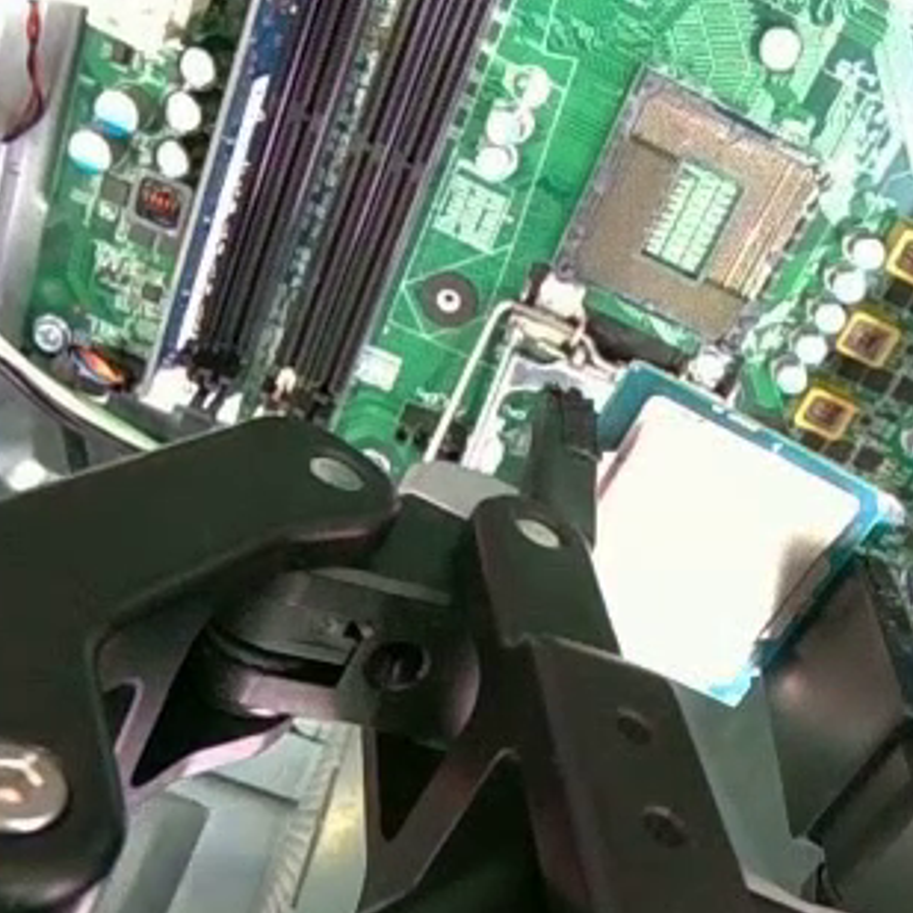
(1) Does the right half of the photo contain more or less of the open socket than the left half?
a) less b) more
Solution: b
(2) Which way must the camera pan, left or right, for the open socket to arrive at the middle of the frame?
a) left b) right
Solution: b
(3) When the cpu is dragged toward the photo's centre, which side of it leads, left or right?
a) right b) left
Solution: b
(4) Which way must the camera pan, left or right, for the cpu to leave the frame without ever passing the middle?
a) left b) right
Solution: a
(5) Pulled directly away from the camera, would the open socket lead the way ahead of the cpu?
a) yes b) no
Solution: a
(6) With depth measured from the camera, does `depth(the cpu) > depth(the open socket)` hold?
a) yes b) no
Solution: b
